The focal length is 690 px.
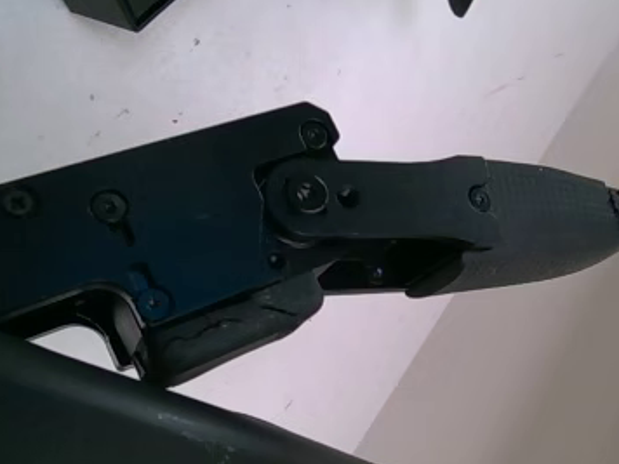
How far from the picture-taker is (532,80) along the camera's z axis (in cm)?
72.2

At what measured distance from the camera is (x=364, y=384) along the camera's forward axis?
0.698 m

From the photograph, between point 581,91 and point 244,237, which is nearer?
point 244,237

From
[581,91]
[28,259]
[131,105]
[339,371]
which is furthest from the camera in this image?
[581,91]

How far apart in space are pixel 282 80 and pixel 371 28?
91mm

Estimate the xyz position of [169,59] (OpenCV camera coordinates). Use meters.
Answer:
(-0.059, -0.073, 0.305)

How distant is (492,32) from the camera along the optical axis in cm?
59.4

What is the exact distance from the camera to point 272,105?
374 millimetres

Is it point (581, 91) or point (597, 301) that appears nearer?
point (581, 91)

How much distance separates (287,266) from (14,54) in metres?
0.198

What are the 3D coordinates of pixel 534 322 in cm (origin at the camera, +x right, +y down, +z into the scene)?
(37.7, 15.1, 111.1)

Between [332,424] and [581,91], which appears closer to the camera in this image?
[332,424]

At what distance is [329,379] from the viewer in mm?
614

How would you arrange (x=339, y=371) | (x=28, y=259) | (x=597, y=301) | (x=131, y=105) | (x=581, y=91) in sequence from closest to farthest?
(x=28, y=259) < (x=131, y=105) < (x=339, y=371) < (x=581, y=91) < (x=597, y=301)

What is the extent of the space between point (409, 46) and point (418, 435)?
2.474 ft

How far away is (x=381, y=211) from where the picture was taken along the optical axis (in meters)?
0.092

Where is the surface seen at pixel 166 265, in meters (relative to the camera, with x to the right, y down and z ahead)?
(-0.017, 0.004, 0.082)

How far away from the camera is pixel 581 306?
3.614ft

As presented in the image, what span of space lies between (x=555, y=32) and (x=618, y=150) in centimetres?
59.0

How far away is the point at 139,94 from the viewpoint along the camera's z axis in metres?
0.298

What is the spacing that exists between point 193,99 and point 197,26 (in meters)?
0.032

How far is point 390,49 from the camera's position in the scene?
463 mm
